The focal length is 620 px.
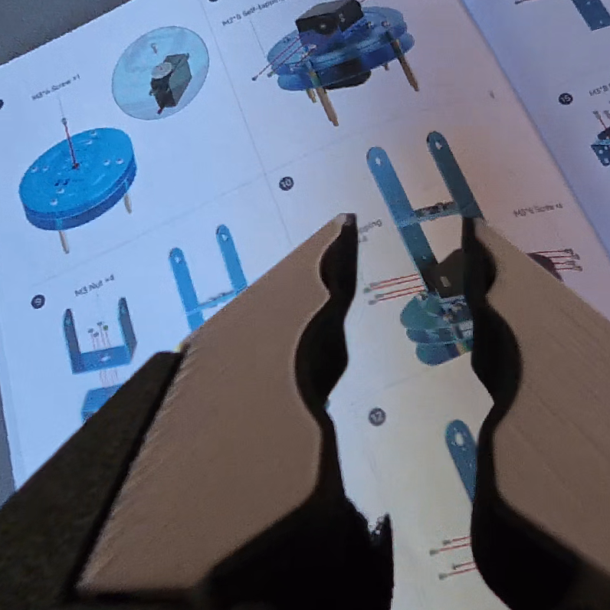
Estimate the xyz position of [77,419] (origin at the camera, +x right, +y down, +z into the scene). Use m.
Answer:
(-0.070, 0.037, 0.218)

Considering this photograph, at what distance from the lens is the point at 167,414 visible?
0.09m

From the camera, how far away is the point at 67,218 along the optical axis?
0.24m

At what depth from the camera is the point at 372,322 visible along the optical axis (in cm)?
19.2

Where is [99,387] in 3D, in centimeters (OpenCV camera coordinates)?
(-6.4, 2.7, 21.9)

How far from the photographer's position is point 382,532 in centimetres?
17.6

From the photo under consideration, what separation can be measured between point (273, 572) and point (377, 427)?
117 millimetres

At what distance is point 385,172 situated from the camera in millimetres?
205

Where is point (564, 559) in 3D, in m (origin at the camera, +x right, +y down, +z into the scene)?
(0.028, 0.027, 0.063)

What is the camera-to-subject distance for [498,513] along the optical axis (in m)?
0.07

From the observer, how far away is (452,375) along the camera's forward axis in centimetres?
18.1

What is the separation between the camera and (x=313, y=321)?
0.10m

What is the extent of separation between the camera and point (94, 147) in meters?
0.25
